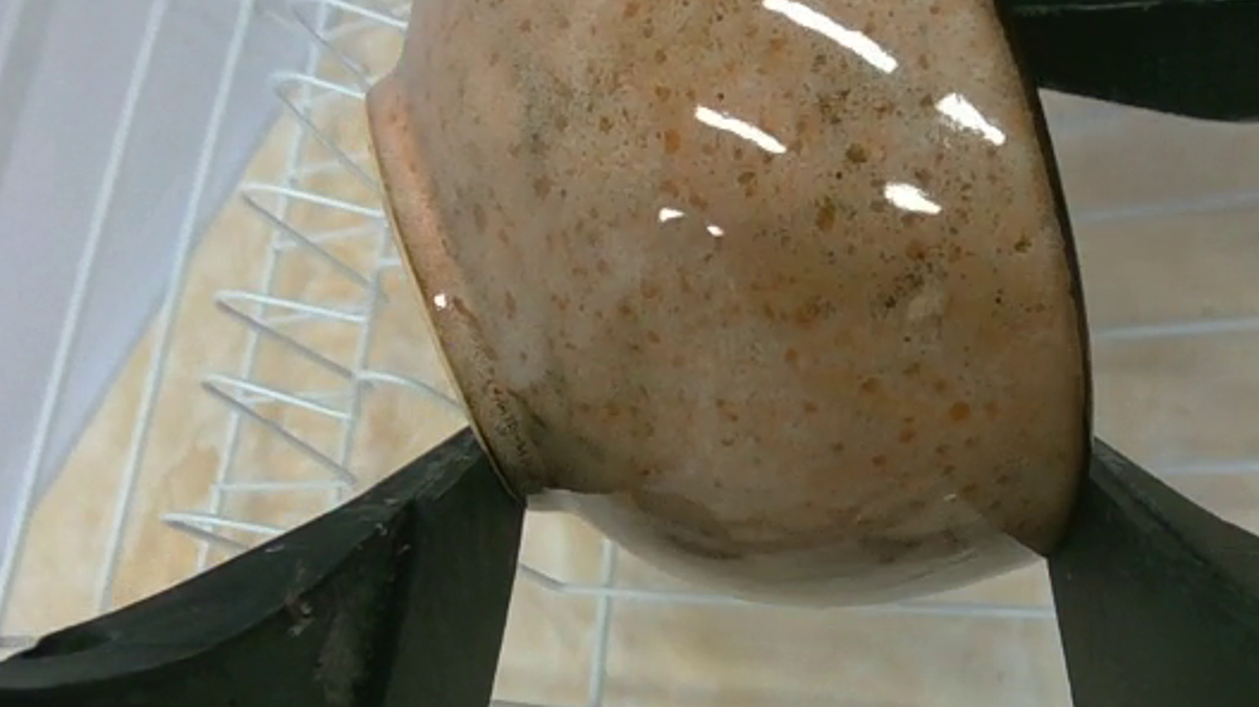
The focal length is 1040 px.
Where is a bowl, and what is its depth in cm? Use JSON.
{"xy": [715, 166], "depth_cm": 9.8}
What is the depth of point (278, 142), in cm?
44.1
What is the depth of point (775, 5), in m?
0.097
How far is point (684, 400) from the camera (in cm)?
10.6
